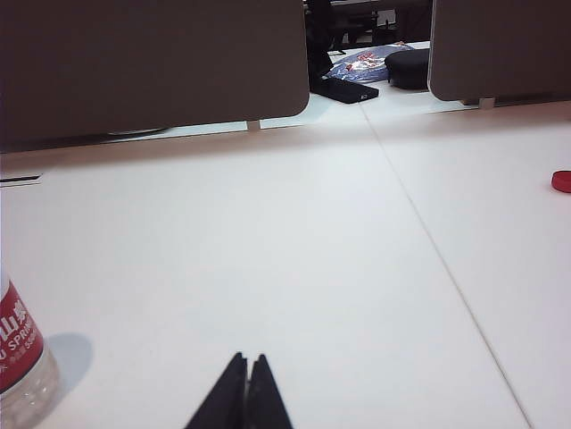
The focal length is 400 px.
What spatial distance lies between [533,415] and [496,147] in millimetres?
403

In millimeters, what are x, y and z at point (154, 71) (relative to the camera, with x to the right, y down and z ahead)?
(-217, -227, 651)

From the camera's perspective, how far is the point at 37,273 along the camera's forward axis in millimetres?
400

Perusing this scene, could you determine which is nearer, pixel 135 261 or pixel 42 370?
pixel 42 370

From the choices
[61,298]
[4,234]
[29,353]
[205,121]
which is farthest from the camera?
[205,121]

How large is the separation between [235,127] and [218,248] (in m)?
0.38

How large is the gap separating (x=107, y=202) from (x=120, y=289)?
0.639 feet

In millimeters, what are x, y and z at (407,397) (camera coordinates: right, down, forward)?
(71, 112, 248)

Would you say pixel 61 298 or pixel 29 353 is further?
pixel 61 298

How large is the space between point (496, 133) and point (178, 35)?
0.50 m

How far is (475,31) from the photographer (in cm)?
61.7

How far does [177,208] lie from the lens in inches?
19.30

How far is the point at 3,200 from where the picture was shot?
1.838ft

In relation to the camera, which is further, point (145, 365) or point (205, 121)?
point (205, 121)

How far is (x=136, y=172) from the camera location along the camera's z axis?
601mm

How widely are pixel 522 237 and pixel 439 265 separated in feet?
0.29

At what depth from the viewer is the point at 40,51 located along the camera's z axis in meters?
0.64

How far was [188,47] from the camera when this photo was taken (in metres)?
0.63

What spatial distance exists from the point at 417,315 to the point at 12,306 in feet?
0.87

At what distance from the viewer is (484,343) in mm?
276

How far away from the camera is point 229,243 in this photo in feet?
1.35

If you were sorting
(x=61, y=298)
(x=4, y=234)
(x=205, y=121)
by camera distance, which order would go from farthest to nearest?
(x=205, y=121) → (x=4, y=234) → (x=61, y=298)

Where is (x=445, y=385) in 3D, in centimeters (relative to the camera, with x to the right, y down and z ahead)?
(9.6, 10.6, 25.2)
